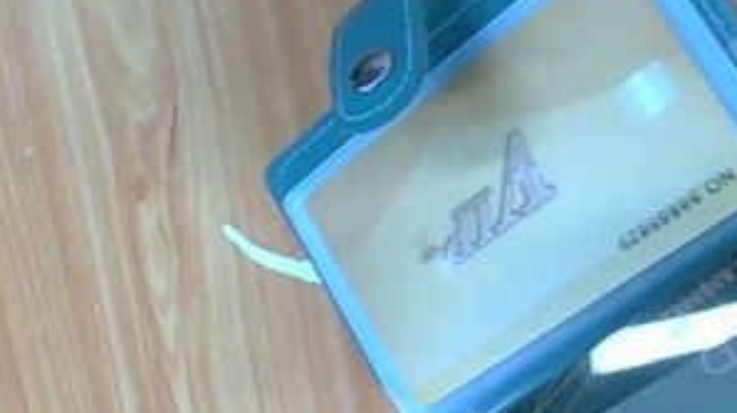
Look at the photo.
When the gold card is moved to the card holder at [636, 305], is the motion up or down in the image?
Down
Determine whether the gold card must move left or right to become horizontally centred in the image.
Left
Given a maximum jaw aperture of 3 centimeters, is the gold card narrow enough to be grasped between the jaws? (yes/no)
No
